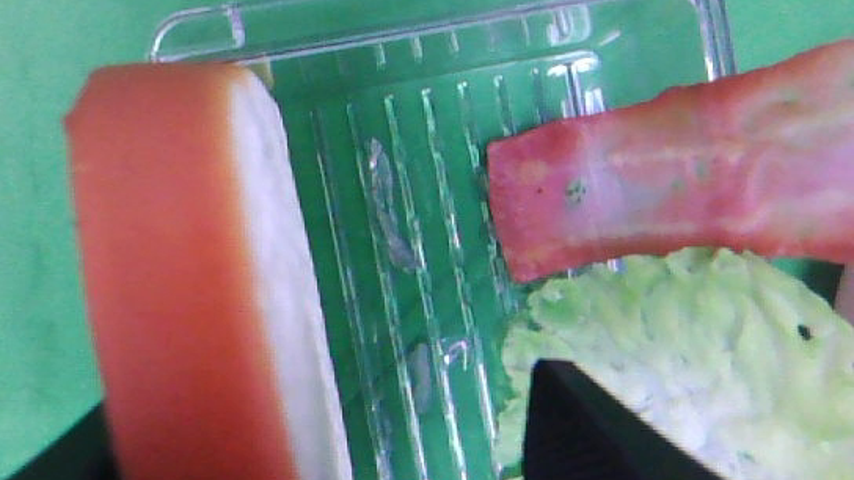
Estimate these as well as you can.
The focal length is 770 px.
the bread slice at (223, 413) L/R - left
